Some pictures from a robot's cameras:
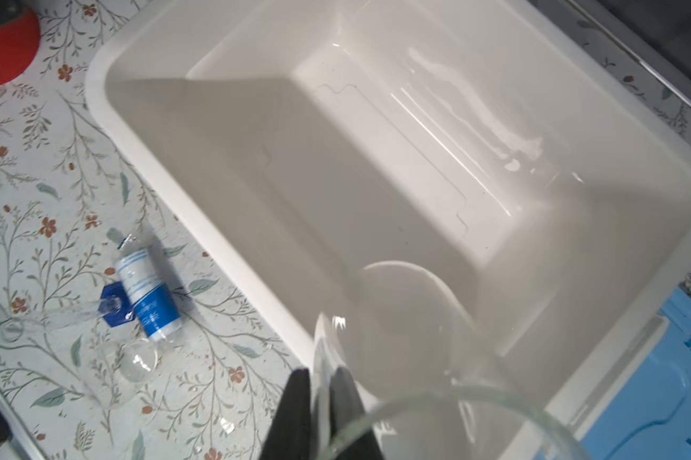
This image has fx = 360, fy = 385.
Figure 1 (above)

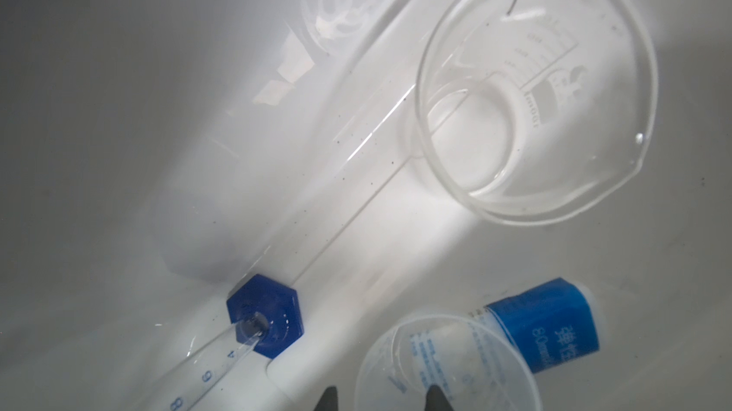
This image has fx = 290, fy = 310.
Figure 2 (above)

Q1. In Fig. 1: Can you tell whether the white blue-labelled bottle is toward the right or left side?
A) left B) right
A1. A) left

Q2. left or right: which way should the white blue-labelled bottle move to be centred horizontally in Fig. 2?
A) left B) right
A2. A) left

